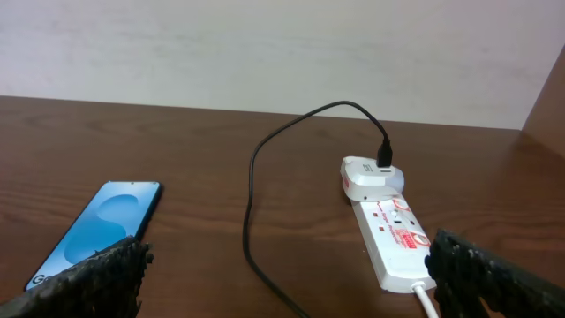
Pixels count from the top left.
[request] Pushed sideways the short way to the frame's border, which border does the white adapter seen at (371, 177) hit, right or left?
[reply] right
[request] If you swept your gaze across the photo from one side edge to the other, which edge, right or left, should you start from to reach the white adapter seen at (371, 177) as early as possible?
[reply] right
